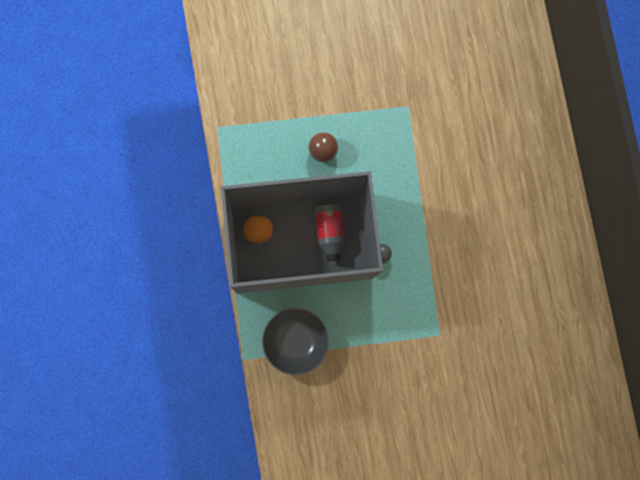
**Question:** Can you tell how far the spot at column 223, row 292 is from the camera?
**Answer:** ~2.48m

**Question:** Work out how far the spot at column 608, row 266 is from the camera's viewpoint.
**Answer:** ~1.85m

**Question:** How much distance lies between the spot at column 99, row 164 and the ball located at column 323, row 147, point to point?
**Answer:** ~0.95m

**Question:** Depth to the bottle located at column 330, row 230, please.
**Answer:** ~1.81m

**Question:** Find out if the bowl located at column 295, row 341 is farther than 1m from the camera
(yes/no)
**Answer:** yes

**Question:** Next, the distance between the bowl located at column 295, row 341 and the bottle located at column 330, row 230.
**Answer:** ~0.26m

